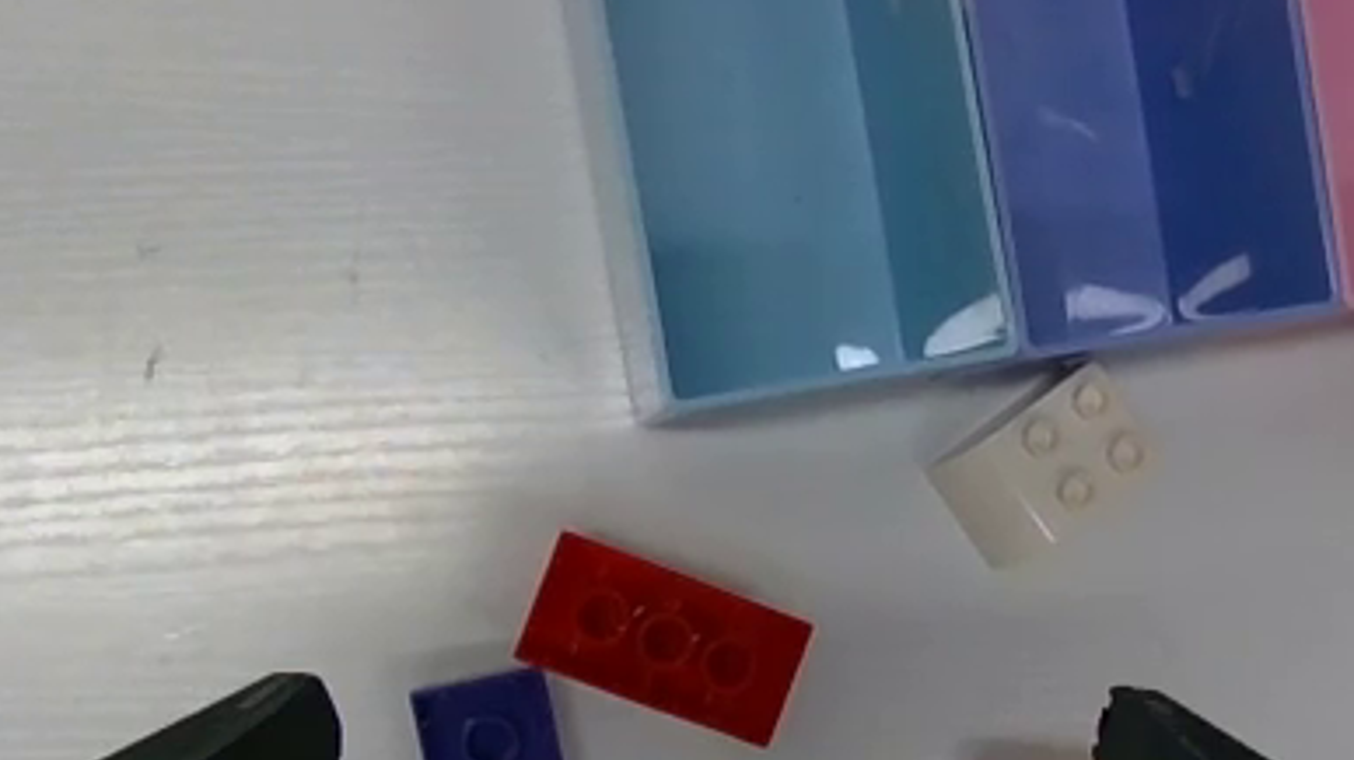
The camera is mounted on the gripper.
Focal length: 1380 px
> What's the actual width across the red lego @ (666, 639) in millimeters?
About 32 millimeters.
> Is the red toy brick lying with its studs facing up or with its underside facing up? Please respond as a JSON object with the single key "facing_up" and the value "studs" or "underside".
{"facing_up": "underside"}
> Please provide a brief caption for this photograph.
Toy bricks beside colourful containers on a pale surface
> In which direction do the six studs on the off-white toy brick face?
It has four studs, facing upward.
